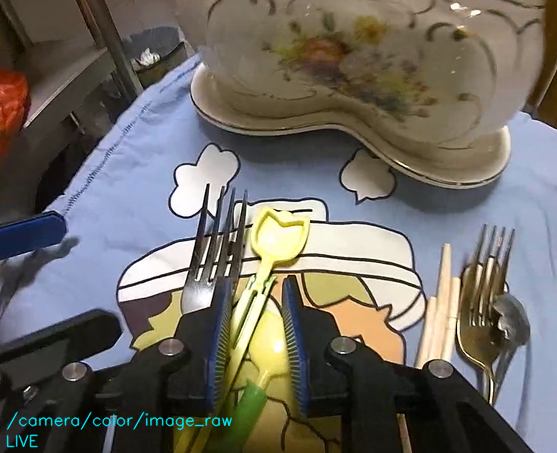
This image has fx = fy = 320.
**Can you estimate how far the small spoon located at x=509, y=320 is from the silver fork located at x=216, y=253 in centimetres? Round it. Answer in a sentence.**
Taking depth into account, the silver fork located at x=216, y=253 and the small spoon located at x=509, y=320 are 14 cm apart.

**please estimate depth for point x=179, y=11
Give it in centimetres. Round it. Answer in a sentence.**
The z-distance from the camera to point x=179, y=11 is 11 cm.

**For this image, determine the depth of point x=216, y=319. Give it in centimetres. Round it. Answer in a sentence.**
Looking through the camera, point x=216, y=319 is about 10 cm away.

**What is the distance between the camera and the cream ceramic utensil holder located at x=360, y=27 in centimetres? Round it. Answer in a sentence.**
The camera is separated from the cream ceramic utensil holder located at x=360, y=27 by 9 cm.

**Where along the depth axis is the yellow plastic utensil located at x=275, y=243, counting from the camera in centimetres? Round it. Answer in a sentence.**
The yellow plastic utensil located at x=275, y=243 appears at a camera distance of 14 cm.

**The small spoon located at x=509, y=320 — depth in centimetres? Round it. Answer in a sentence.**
The small spoon located at x=509, y=320 appears at a camera distance of 11 cm.

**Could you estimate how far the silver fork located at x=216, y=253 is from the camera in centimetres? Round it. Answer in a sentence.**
The camera sees the silver fork located at x=216, y=253 at a depth of 14 cm.

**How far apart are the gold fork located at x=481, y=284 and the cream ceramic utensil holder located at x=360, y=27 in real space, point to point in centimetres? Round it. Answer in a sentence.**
The Euclidean distance from the gold fork located at x=481, y=284 to the cream ceramic utensil holder located at x=360, y=27 measures 12 cm.

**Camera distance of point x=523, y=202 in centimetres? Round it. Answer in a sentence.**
The range from the camera to point x=523, y=202 is 14 cm.

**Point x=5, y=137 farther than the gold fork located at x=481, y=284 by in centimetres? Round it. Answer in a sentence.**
Subtracting the depth of the gold fork located at x=481, y=284 from that of point x=5, y=137 gives 12 cm.

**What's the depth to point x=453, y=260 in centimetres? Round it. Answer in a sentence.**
Looking through the camera, point x=453, y=260 is about 13 cm away.

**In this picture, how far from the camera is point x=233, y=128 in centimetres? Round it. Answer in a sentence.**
The distance between the lens and point x=233, y=128 is 15 cm.

